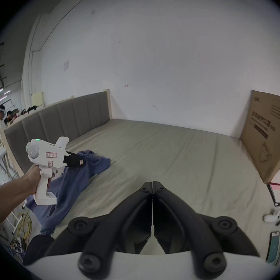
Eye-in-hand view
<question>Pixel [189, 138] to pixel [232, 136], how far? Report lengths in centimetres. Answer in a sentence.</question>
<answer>Going straight from pixel [189, 138] to pixel [232, 136] covers 48.4 centimeters.</answer>
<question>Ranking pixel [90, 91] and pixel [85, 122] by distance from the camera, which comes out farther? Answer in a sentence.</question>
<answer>Measured from the camera, the farther of pixel [90, 91] and pixel [85, 122] is pixel [90, 91].</answer>
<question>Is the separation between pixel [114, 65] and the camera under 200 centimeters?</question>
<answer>Yes.</answer>
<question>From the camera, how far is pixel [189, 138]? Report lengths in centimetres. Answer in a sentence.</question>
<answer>Pixel [189, 138] lies at roughly 74.3 centimeters from the camera.</answer>
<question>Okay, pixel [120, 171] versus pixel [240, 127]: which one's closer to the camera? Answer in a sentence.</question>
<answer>Comparing pixel [120, 171] and pixel [240, 127], the smaller distance from the camera belongs to pixel [120, 171].</answer>
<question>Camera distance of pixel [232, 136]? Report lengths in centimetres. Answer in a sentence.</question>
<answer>Pixel [232, 136] appears at a camera distance of 71.8 centimeters.</answer>
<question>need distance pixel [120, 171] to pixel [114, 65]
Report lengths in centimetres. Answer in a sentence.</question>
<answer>Taking depth into account, pixel [120, 171] and pixel [114, 65] are 112.4 centimeters apart.</answer>
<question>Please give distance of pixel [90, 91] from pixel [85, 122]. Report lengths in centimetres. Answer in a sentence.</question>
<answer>A straight line from pixel [90, 91] to pixel [85, 122] would be 65.5 centimeters long.</answer>
